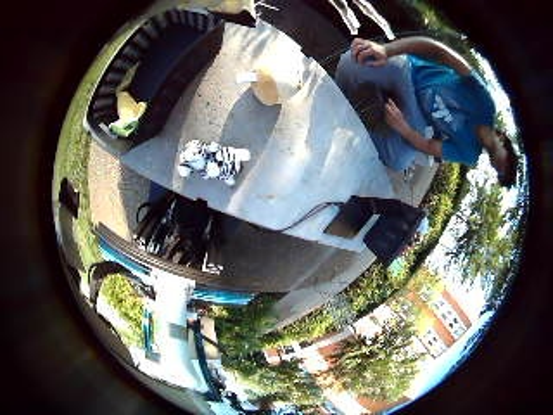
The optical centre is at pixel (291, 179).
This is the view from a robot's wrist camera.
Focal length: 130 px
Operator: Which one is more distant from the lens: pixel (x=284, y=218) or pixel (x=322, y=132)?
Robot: pixel (x=284, y=218)
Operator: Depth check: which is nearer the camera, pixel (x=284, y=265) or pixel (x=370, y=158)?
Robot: pixel (x=370, y=158)
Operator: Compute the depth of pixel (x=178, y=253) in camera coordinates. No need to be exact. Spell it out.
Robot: forty-one centimetres
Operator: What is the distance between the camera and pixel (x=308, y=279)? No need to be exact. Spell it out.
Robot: one hundred ninety-nine centimetres
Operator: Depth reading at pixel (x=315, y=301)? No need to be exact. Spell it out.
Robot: two hundred ninety-nine centimetres
